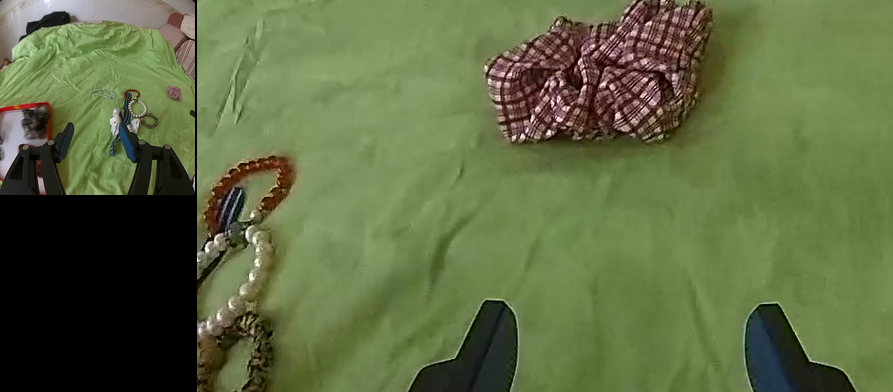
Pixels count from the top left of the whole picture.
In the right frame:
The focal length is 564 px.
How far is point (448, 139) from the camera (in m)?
0.255
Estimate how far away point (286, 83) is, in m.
0.321
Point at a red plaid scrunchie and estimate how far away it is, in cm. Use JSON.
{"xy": [608, 83], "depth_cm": 21.6}
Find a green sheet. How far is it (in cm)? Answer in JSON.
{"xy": [824, 271], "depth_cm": 17.9}
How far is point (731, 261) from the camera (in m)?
0.190
